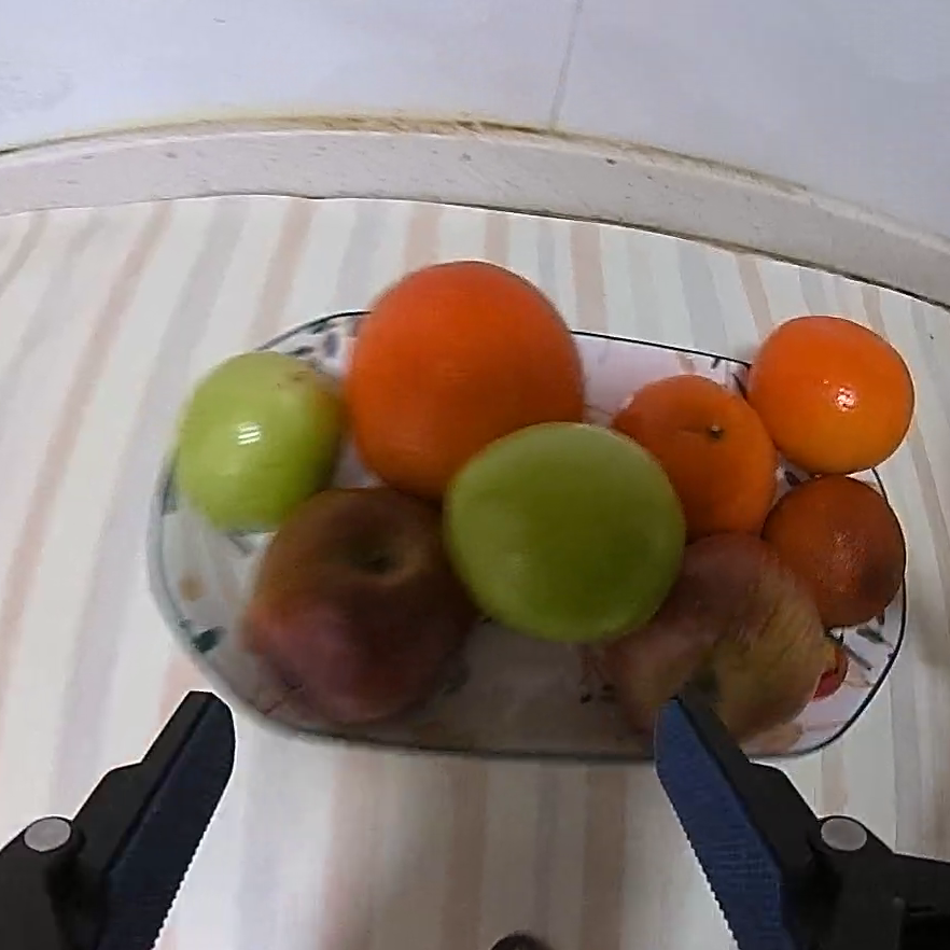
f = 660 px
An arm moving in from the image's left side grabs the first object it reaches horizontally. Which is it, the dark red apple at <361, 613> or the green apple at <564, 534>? the dark red apple
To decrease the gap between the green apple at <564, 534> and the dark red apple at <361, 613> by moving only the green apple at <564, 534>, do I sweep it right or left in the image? left
